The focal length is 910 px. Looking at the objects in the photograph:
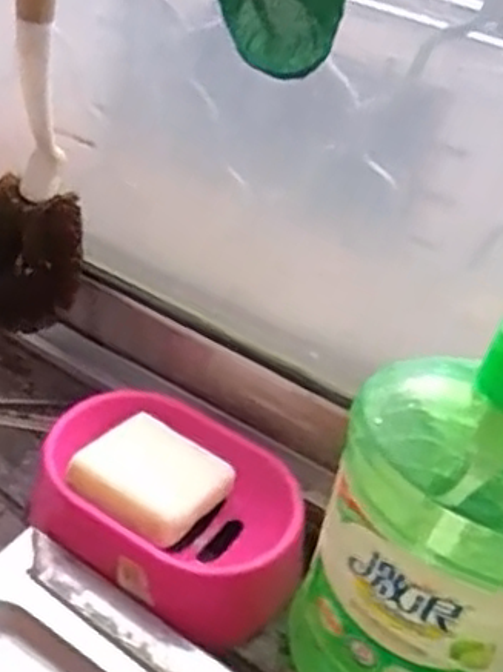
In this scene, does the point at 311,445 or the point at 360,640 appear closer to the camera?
the point at 360,640

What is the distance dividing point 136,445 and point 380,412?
0.168 meters

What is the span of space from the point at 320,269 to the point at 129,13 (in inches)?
9.46

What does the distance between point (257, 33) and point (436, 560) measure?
0.229 metres

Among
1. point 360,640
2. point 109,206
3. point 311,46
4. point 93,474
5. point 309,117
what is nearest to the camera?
point 311,46

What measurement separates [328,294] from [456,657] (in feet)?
1.147

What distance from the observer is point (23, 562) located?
19.26 inches

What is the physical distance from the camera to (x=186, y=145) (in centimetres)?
71.6

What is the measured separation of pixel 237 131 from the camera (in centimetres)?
68.3

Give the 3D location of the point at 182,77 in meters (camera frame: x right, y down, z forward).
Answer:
(-0.053, -0.195, 0.683)

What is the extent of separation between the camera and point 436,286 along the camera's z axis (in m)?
0.655

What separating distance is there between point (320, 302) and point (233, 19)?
0.360 meters

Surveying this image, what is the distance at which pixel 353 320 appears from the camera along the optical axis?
0.708 m

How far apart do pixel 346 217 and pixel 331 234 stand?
0.070ft

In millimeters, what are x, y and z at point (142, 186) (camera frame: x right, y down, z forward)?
(-93, -125, 760)

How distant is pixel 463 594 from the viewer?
383 mm

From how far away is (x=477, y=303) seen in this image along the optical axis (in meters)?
0.647

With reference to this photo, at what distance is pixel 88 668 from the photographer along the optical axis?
0.447 metres

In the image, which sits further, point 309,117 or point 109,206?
point 109,206

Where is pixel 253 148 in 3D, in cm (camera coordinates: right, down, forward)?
(0.0, -14.0, 68.1)

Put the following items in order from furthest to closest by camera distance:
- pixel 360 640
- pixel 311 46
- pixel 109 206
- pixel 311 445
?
pixel 109 206 > pixel 311 445 > pixel 360 640 > pixel 311 46

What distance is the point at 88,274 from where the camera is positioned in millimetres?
586

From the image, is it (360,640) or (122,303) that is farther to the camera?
(122,303)
